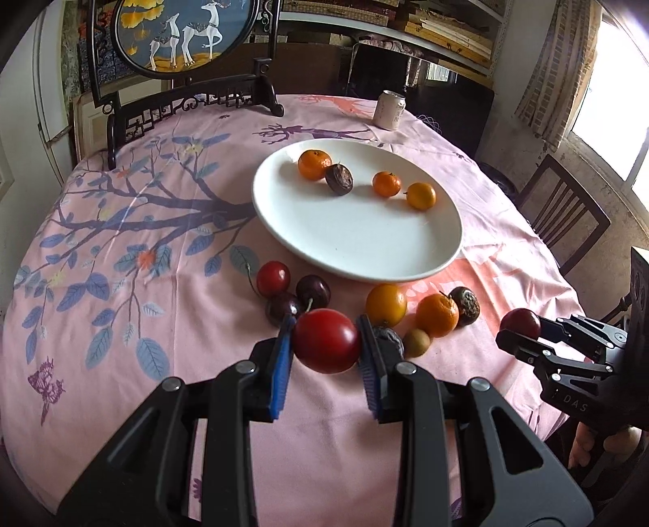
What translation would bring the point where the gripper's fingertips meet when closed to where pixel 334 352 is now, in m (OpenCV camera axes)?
(0.004, 0.006, -0.029)

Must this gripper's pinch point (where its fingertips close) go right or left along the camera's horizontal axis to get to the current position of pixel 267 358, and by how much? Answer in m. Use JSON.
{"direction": "left", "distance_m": 0.020}

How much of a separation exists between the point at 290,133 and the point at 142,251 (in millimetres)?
323

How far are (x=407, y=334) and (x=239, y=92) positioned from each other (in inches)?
22.51

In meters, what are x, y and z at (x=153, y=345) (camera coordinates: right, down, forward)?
(-0.141, 0.073, 0.161)

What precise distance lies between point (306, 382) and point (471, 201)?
15.08 inches

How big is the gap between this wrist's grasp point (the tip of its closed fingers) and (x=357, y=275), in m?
0.077

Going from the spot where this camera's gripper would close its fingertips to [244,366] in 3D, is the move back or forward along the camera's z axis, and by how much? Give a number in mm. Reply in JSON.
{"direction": "back", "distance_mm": 55}

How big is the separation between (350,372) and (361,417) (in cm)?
3.8

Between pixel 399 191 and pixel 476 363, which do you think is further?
pixel 399 191

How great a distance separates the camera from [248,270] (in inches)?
8.87

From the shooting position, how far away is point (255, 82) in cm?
45.2

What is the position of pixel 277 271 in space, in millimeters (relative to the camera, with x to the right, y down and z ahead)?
(-38, 11, 202)

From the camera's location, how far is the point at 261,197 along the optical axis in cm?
24.8

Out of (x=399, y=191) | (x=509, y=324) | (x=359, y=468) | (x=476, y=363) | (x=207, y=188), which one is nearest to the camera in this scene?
(x=359, y=468)

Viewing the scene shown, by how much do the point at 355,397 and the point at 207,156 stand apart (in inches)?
14.80

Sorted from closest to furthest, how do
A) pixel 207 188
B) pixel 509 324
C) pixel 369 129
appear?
pixel 509 324 < pixel 207 188 < pixel 369 129

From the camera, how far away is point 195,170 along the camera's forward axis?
1.028ft

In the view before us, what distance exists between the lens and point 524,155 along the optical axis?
107.2cm

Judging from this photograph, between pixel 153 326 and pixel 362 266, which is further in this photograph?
pixel 362 266

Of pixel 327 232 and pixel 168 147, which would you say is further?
pixel 168 147

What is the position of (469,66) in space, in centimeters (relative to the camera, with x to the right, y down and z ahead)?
(90.5, -119.8, 101.3)

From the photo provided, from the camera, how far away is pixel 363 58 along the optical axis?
0.888 meters

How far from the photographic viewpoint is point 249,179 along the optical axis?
307mm

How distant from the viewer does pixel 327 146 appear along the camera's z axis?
34.4cm

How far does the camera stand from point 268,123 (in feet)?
1.450

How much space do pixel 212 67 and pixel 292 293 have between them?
3.917 ft
